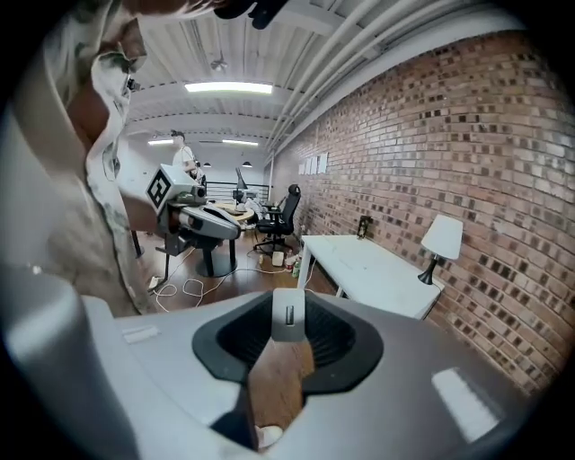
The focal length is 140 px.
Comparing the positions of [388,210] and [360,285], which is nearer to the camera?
[360,285]

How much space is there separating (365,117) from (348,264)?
146.4cm

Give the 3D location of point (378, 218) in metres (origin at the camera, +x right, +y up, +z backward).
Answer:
(0.729, 0.064, -0.984)

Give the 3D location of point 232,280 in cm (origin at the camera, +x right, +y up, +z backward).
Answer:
(-65.0, -62.3, -143.3)

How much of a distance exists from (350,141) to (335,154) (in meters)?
0.312

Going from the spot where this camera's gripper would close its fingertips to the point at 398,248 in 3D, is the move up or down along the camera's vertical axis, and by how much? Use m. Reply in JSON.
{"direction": "down", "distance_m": 0.099}

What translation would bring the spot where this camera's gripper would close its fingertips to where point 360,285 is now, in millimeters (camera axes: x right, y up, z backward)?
(316, -200, -412)

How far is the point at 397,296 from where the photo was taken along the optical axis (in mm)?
433

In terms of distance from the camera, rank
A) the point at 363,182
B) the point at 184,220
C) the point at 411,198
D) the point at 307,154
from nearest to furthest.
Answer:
1. the point at 184,220
2. the point at 411,198
3. the point at 363,182
4. the point at 307,154

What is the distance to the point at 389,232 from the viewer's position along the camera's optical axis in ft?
2.877

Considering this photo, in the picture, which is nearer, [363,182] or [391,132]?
[391,132]

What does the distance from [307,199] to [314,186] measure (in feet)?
0.980

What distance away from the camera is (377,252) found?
847 millimetres

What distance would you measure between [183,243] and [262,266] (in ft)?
5.501

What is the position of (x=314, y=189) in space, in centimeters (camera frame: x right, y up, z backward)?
(41.9, 62.5, -219.1)

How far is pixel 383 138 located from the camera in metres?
0.899

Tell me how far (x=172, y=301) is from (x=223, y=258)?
86.6 cm

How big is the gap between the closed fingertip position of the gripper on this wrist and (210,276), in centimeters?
169.8

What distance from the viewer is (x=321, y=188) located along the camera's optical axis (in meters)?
1.954

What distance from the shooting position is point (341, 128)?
4.792ft

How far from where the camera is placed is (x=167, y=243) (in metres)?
0.191

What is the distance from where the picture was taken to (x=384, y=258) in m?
0.779

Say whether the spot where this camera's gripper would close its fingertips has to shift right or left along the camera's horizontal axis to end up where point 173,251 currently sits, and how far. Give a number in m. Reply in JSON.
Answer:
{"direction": "left", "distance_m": 0.198}

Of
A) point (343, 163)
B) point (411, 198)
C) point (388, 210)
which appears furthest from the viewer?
point (343, 163)

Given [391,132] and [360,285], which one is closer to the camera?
[360,285]

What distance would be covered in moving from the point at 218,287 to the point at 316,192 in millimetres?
1872

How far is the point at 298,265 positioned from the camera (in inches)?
65.05
